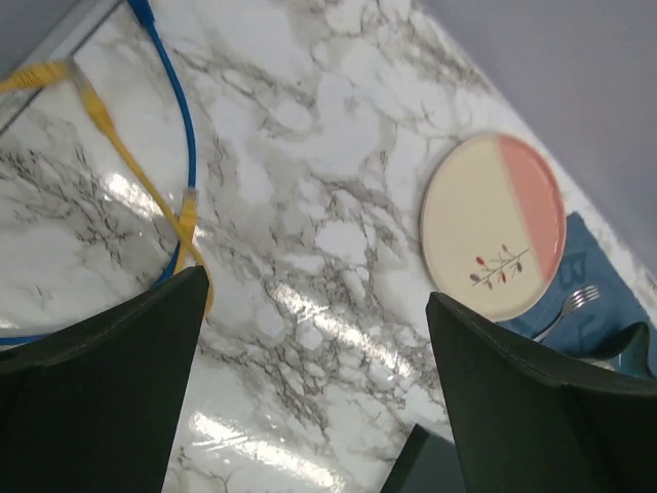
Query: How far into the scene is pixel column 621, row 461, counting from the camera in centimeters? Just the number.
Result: 5.5
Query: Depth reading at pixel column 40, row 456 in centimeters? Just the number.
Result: 6.8
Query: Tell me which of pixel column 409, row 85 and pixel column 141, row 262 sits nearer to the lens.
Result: pixel column 141, row 262
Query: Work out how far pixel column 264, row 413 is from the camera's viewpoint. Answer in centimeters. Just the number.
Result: 37.1
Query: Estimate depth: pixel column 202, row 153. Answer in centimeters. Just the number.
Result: 33.9
